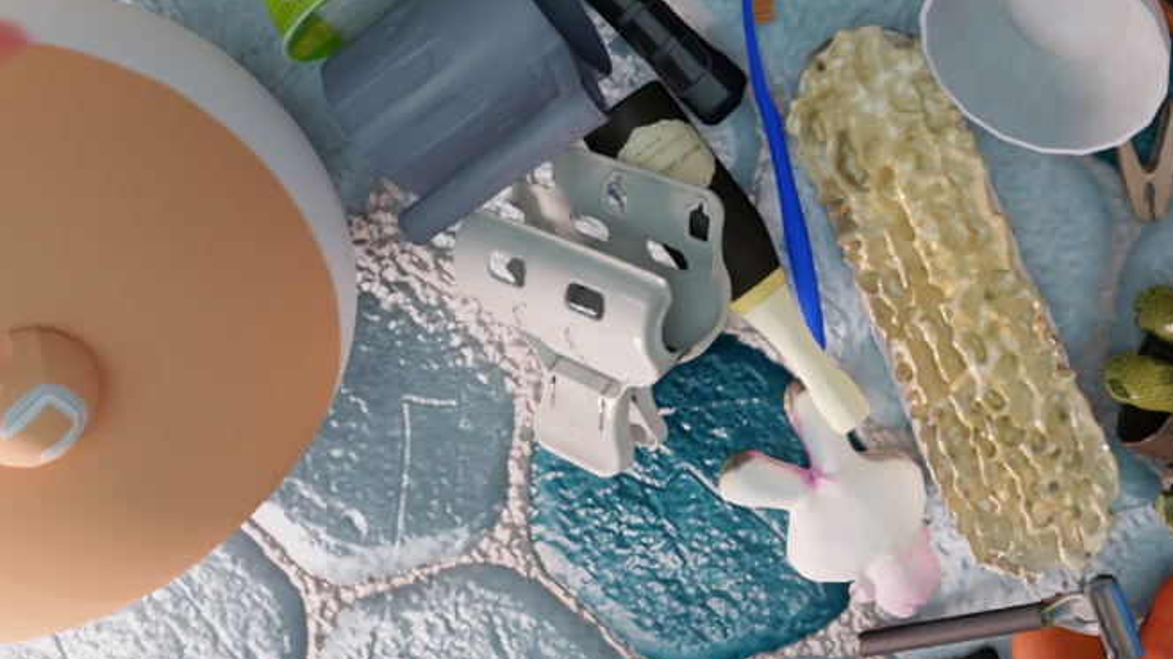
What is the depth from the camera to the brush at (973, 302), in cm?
75.4
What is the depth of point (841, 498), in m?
0.761
